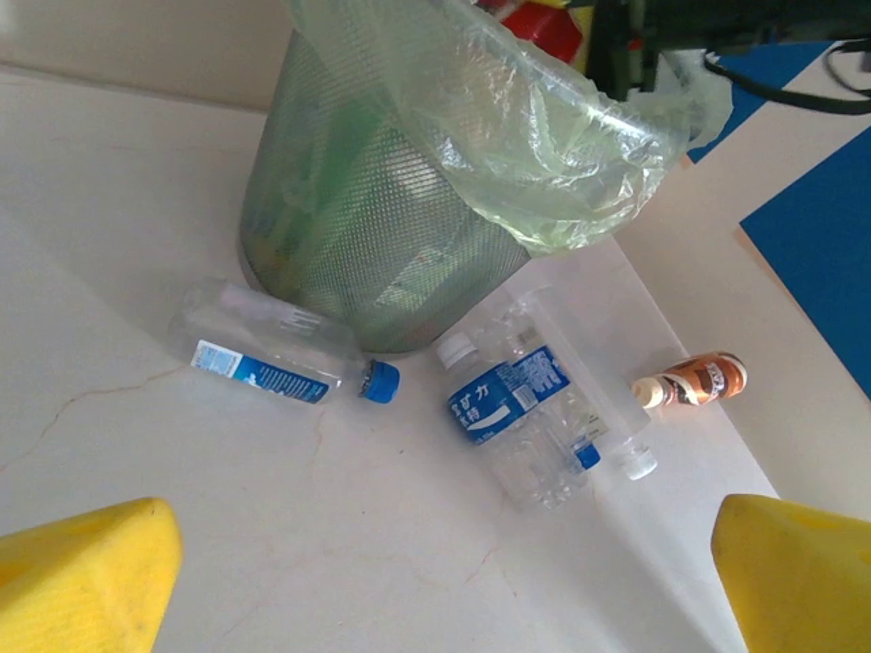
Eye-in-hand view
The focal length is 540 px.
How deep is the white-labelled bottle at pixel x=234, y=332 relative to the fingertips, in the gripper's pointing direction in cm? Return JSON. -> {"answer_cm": 24.3}
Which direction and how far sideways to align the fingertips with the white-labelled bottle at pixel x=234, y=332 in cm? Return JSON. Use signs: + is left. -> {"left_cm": 13.5}
